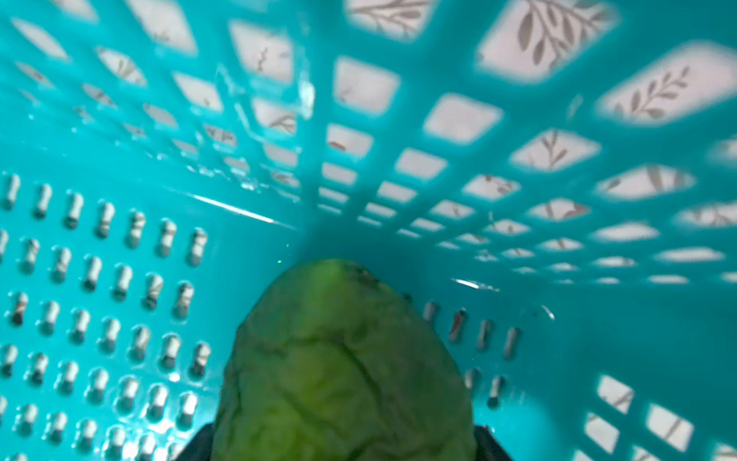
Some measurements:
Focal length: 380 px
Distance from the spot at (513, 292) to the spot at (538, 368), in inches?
1.0in
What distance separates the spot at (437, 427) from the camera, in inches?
2.8in
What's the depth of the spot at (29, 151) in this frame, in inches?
4.1in
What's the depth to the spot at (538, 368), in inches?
5.0in
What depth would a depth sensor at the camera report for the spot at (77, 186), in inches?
4.2in
